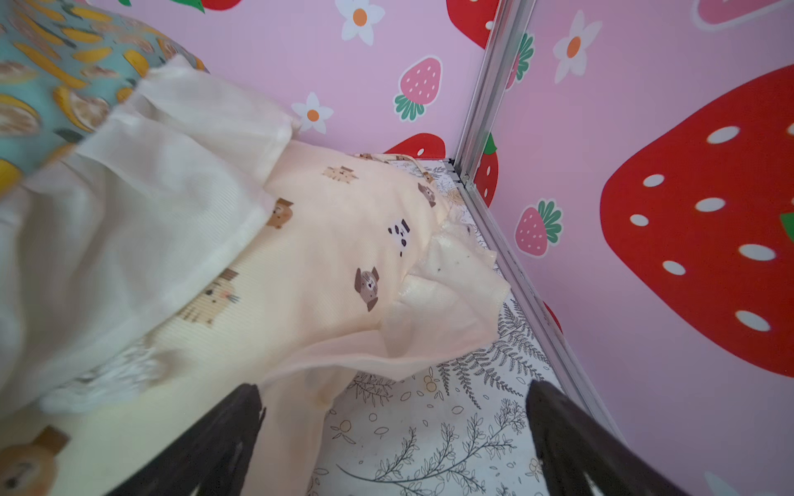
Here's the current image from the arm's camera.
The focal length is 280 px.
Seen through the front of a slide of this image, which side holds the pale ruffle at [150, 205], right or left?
left
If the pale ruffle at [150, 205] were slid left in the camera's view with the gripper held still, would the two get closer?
no
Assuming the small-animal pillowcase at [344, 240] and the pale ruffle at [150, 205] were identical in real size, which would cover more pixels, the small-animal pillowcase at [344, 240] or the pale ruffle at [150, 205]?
the pale ruffle
